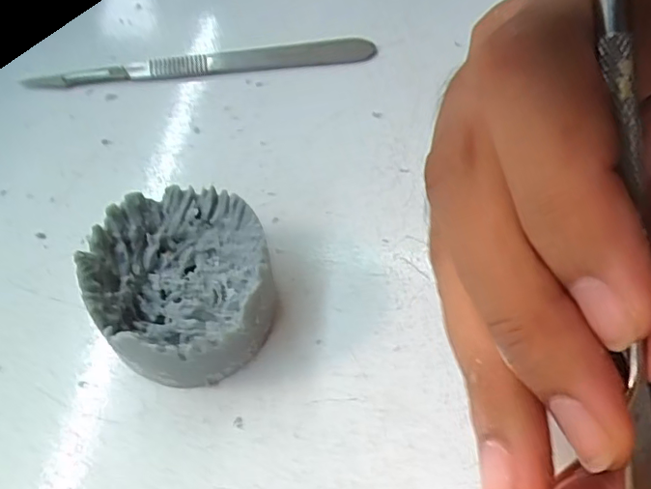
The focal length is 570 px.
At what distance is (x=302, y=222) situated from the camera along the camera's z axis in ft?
0.629

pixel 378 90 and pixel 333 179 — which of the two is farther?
pixel 378 90

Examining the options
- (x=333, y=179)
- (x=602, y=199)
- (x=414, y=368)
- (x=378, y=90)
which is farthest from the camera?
(x=378, y=90)

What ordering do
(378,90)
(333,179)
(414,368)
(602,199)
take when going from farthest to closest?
1. (378,90)
2. (333,179)
3. (414,368)
4. (602,199)

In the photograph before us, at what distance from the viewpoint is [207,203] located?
0.547ft

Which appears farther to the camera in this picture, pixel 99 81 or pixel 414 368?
pixel 99 81

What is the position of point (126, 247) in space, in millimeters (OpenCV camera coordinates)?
(-57, 1, 164)

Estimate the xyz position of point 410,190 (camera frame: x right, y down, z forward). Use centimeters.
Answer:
(3.0, -1.9, 19.9)

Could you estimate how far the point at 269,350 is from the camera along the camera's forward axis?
0.546 ft

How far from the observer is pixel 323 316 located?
6.83 inches

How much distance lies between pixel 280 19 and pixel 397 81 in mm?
312

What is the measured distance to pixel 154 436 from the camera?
0.503 feet

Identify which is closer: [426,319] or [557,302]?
[557,302]

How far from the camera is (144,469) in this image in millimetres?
148

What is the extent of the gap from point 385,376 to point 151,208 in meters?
0.084

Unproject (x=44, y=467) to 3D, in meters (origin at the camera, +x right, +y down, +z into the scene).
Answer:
(-0.073, 0.058, 0.148)

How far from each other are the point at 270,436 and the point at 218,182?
92 mm

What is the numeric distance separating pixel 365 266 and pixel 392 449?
2.25 inches

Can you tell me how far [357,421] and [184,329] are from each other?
0.179 feet

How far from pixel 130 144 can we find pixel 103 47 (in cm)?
51.2

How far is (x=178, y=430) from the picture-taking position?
0.154 m

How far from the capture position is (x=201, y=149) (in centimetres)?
21.0

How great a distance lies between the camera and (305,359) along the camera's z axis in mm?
166
